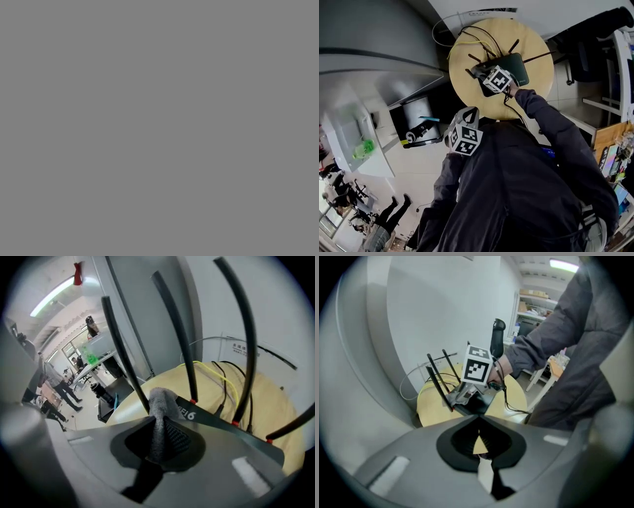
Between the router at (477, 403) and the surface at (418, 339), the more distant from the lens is the surface at (418, 339).
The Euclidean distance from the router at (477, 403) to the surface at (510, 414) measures 6.0 inches.
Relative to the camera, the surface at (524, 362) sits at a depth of 6.9 inches.
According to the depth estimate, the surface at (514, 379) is 18.4 inches from the camera.
